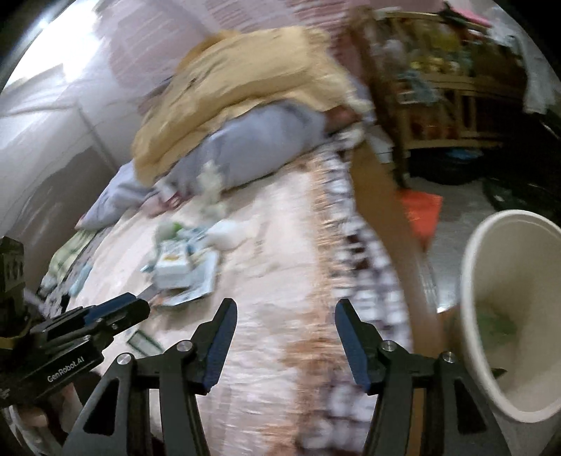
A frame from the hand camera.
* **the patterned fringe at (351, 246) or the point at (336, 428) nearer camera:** point at (336, 428)
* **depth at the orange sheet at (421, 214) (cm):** 64.7
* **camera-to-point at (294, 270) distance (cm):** 24.3
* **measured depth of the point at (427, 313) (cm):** 15.8
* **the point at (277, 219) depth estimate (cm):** 32.3
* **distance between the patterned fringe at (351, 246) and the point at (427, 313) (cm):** 11.1
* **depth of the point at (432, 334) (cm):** 14.4
